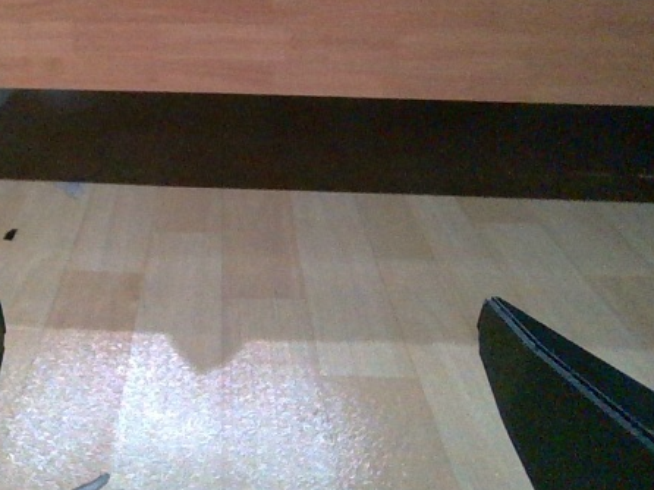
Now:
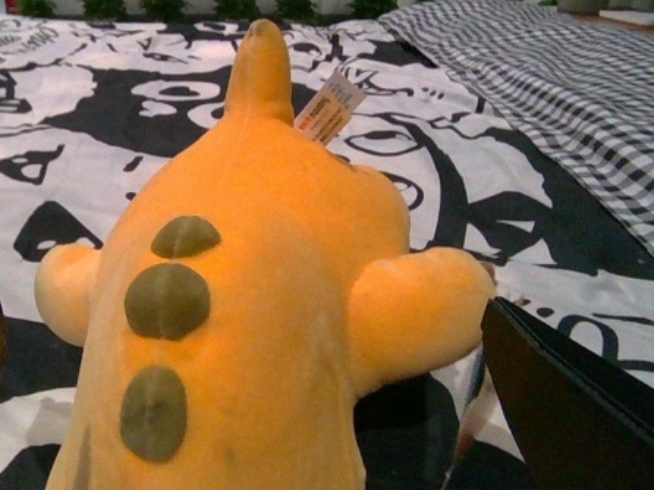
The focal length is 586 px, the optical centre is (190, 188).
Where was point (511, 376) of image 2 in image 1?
on the gripper
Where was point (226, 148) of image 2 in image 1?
out of view
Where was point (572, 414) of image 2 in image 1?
on the gripper
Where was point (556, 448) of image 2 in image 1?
on the gripper
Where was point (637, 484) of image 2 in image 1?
on the gripper
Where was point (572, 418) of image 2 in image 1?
on the gripper
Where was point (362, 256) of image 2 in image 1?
out of view
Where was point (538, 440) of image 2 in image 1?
on the gripper
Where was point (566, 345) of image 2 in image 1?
on the gripper
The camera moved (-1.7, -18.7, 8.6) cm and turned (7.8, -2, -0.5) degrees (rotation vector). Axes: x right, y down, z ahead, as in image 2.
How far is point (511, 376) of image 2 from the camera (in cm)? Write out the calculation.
In image 1: it moves with the camera, so can't triangulate
Depth ~ 9.4 cm
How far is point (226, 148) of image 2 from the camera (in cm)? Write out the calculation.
In image 1: out of view, so can't triangulate
Depth ~ 25.3 cm
